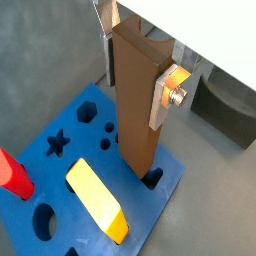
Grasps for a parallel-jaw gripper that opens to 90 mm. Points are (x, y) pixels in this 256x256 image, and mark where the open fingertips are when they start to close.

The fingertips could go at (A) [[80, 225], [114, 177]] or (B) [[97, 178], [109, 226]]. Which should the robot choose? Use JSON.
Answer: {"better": "A", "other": "too_narrow"}

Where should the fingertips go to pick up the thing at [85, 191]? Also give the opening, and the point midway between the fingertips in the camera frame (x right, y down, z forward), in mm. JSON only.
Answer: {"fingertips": [[83, 225], [114, 182]], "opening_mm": 43, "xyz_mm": [-26, 57, 161]}

